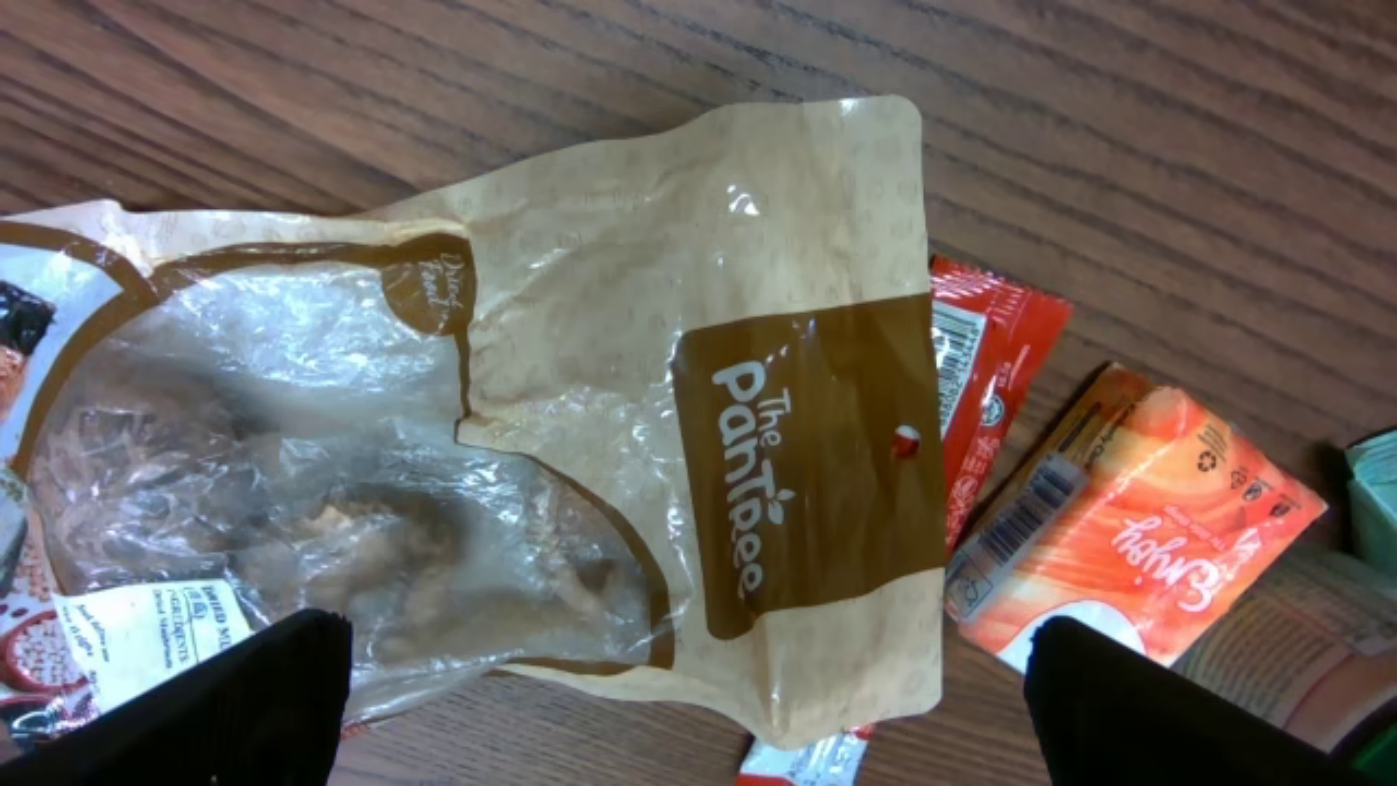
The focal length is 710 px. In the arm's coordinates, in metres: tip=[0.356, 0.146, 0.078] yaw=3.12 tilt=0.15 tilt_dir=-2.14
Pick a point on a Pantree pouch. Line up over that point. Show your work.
Pantree pouch: at (653, 437)
Spot straight below the gripper: (671, 475)
Error right in the picture ≈ -0.003 m
Error up in the picture ≈ 0.008 m
Picture right, in the arm's axes = (cos(yaw), sin(yaw)) = (cos(3.12), sin(3.12)) = (-1.000, 0.022)
Picture up, in the arm's axes = (-sin(yaw), cos(yaw)) = (-0.022, -1.000)
Move = error right × picture right + error up × picture up = -0.003 × (-1.000, 0.022) + 0.008 × (-0.022, -1.000) = (0.003, -0.008) m
Goal = tip + move = (0.356, 0.146) + (0.003, -0.008) = (0.359, 0.138) m
Distance to move = √(0.003² + (-0.008)²) = 0.009 m
Lined up before moving (within 0.02 m)? 0.009 < 0.02, so yes
